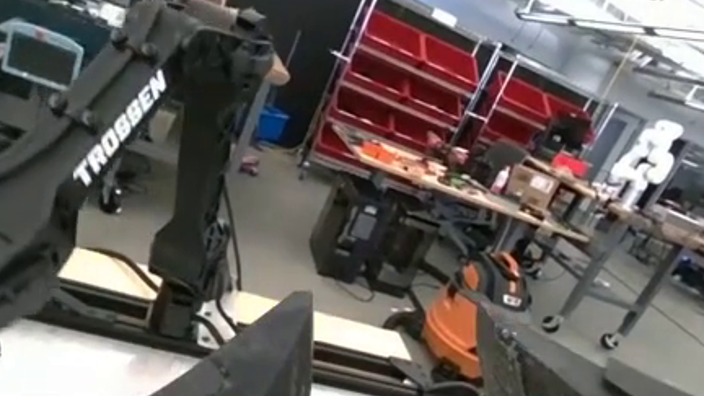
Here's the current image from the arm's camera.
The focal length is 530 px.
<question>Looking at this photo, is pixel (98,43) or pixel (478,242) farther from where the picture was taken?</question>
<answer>pixel (478,242)</answer>
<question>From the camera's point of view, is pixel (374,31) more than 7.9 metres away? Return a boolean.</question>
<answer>false</answer>
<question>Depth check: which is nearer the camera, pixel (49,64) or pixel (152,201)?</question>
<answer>pixel (49,64)</answer>
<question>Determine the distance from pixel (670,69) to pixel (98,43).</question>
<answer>~5.10 metres</answer>
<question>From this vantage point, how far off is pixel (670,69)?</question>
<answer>~5.18 metres</answer>
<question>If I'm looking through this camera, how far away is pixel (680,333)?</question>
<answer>~4.57 metres</answer>
